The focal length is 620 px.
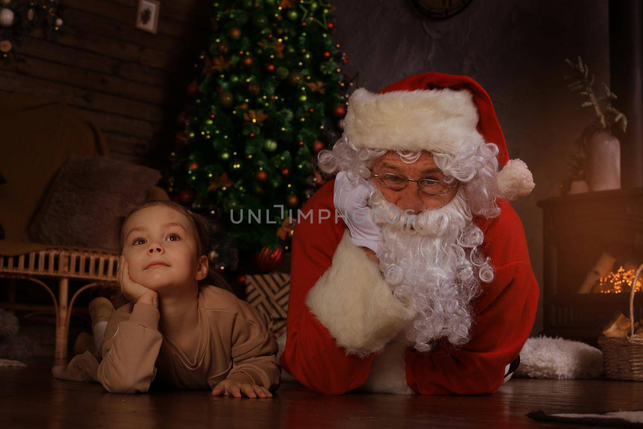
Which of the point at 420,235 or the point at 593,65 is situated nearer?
the point at 420,235

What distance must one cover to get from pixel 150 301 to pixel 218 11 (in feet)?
9.68

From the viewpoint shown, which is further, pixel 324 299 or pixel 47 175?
pixel 47 175

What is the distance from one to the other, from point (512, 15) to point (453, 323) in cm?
345

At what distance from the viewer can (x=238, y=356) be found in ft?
5.21

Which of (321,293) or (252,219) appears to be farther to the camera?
(252,219)

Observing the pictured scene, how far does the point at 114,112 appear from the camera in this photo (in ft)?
13.8

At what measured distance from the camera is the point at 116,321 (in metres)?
1.54

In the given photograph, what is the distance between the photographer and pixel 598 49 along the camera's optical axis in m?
4.03

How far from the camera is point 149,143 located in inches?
170

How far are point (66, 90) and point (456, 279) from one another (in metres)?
3.34

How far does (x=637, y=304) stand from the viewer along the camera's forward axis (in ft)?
10.2

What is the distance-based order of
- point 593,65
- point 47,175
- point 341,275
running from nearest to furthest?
point 341,275 < point 47,175 < point 593,65

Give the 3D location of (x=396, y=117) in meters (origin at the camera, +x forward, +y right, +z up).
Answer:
(1.56, 0.19, 0.24)

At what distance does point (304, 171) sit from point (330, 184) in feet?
7.04

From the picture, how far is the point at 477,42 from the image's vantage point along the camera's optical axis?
174 inches

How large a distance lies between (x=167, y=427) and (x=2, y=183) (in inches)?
104

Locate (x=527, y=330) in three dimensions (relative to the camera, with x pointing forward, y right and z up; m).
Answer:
(1.58, 0.53, -0.29)

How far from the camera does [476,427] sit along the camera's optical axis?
0.98 metres

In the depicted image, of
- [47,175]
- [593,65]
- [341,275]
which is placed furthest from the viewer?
[593,65]

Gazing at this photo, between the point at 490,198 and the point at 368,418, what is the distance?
0.70 m

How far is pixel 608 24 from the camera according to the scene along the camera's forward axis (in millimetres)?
4035

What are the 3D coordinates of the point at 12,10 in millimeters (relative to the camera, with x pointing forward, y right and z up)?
(3682, -1834, 1211)
